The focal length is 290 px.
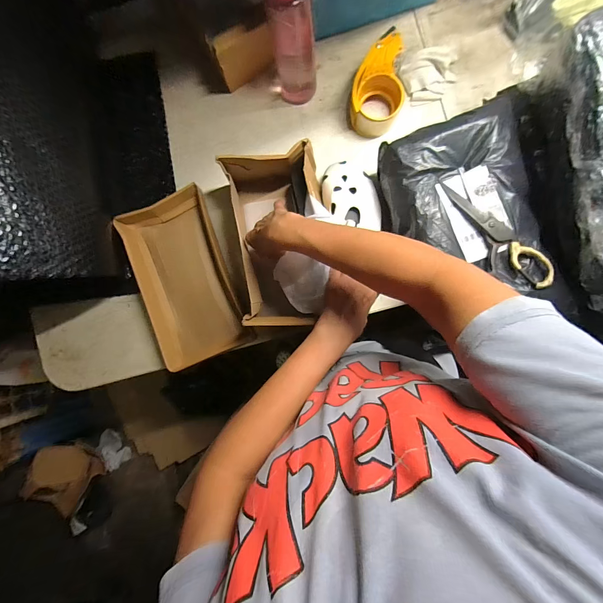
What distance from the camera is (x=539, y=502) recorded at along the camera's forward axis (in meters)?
0.13

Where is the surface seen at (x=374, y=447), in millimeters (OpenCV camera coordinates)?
(49, 98, 195)

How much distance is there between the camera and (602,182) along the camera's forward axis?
1.101 ft

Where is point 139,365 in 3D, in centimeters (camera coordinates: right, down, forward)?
(-32.7, 13.0, 58.6)

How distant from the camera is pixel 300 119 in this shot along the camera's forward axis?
0.57 m

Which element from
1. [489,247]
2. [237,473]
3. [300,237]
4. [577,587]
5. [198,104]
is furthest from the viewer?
[198,104]

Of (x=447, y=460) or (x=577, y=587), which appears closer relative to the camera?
(x=577, y=587)

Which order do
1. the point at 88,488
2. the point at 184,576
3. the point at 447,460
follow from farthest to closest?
the point at 88,488 → the point at 184,576 → the point at 447,460

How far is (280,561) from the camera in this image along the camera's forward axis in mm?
168

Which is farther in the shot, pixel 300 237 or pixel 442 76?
pixel 442 76

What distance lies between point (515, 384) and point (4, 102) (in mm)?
625

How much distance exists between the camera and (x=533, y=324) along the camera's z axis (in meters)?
0.19

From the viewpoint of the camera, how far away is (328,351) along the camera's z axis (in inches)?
14.14

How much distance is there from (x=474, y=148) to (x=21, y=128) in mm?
624

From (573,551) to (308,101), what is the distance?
67.4 cm

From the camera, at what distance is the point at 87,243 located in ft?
1.49

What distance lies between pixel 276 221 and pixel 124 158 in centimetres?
41.7

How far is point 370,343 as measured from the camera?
1.757 feet

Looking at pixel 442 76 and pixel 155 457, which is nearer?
pixel 442 76

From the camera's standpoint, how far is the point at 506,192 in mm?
407

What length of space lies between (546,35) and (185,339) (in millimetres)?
715

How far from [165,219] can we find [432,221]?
0.49m

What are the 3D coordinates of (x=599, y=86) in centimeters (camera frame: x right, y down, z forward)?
(32.8, -23.6, 32.1)
